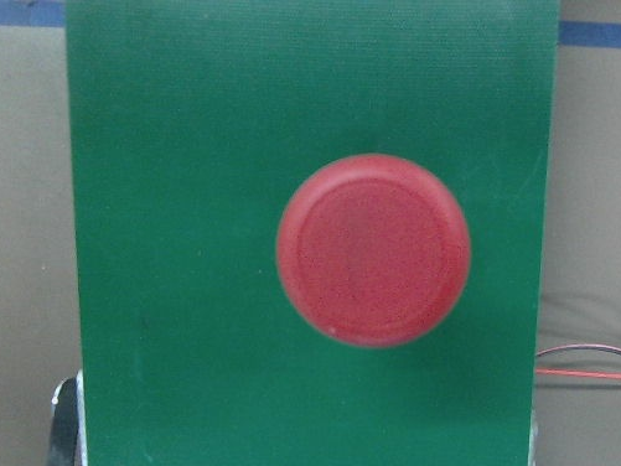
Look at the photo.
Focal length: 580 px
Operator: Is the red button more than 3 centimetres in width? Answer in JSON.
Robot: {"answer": true}
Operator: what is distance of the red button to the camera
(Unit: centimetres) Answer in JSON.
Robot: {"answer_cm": 16.0}
